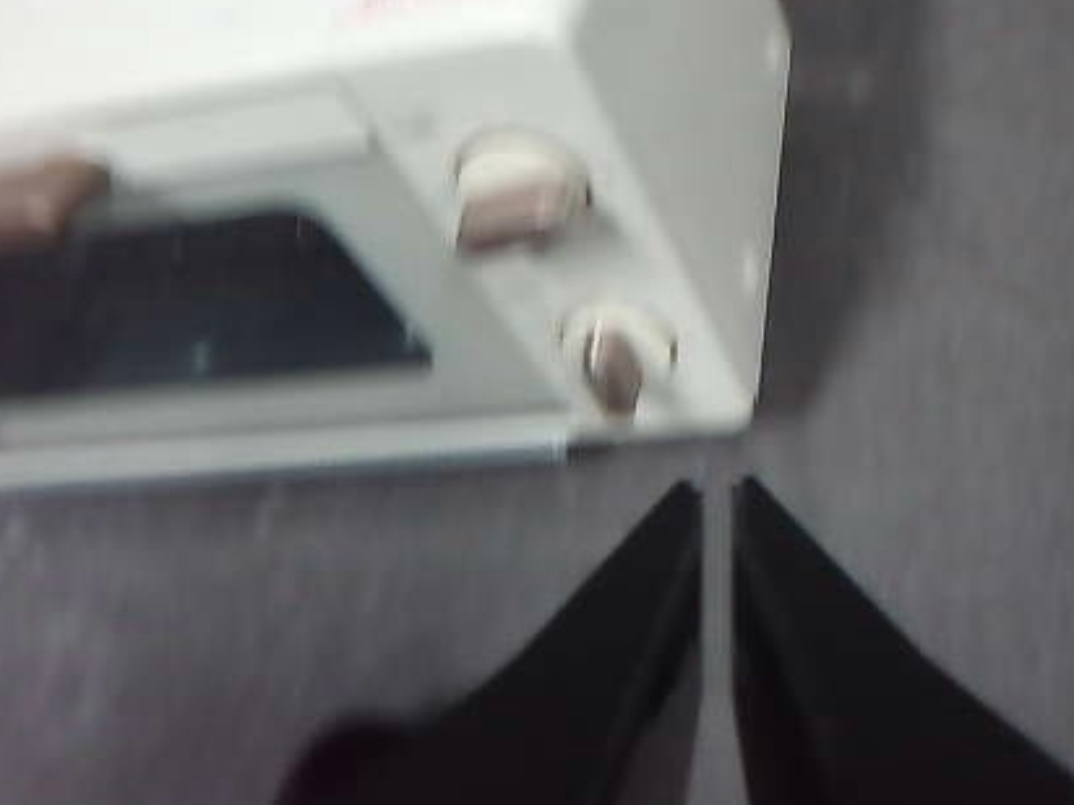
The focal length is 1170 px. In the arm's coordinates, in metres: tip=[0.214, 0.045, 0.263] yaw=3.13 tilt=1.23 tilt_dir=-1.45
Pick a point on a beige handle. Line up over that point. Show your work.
Beige handle: pixel (22, 209)
Going straight down, the gripper lands: below the picture
Offset right in the picture ≈ -0.204 m
Offset up in the picture ≈ 0.161 m
Picture right, in the arm's axes = (cos(yaw), sin(yaw)) = (cos(3.13), sin(3.13)) = (-1.000, 0.012)
Picture up, in the arm's axes = (-sin(yaw), cos(yaw)) = (-0.012, -1.000)
Move = offset right × picture right + offset up × picture up = -0.204 × (-1.000, 0.012) + 0.161 × (-0.012, -1.000) = (0.202, -0.163) m
Target = tip + move = (0.214, 0.045) + (0.202, -0.163) = (0.416, -0.118) m
Distance to move = √(0.202² + (-0.163)²) = 0.260 m
Lined up before moving (within 0.02 m)? 0.260 ≥ 0.02, so no
